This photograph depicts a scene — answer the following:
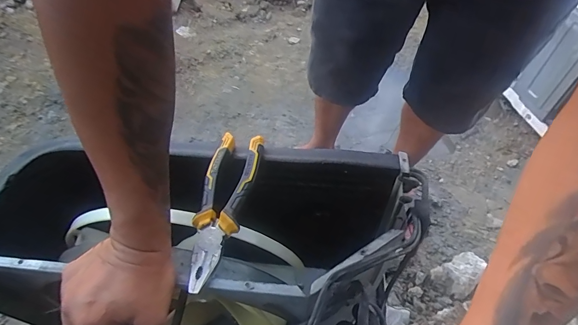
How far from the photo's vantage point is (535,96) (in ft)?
3.58

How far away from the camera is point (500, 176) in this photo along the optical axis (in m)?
1.06

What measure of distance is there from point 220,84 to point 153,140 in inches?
40.45

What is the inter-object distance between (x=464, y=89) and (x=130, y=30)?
0.57 metres

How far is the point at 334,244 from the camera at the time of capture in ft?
1.74

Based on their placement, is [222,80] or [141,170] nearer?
[141,170]

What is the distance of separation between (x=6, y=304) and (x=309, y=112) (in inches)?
37.56

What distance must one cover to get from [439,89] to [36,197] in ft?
2.13

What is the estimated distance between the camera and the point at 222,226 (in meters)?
0.36

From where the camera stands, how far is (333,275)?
340 mm

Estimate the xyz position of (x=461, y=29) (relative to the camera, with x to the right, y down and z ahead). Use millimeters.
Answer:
(266, -205, 543)

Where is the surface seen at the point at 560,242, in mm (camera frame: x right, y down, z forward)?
(183, 54, 238)

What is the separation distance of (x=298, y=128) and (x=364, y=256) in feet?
2.81

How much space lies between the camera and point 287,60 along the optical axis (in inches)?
52.97

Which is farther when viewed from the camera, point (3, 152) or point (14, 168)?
point (3, 152)

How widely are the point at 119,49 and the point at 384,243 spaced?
0.29 metres

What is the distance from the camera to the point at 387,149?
1156 mm

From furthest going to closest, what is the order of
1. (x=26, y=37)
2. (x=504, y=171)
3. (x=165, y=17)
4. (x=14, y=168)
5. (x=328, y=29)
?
(x=26, y=37), (x=504, y=171), (x=328, y=29), (x=14, y=168), (x=165, y=17)

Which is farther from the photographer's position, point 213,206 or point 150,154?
point 213,206

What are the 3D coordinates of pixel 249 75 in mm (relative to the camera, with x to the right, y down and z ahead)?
(-147, -319, 1296)

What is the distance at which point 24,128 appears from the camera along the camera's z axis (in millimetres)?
1221

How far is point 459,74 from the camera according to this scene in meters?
0.60

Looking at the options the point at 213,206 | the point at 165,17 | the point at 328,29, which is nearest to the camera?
the point at 165,17
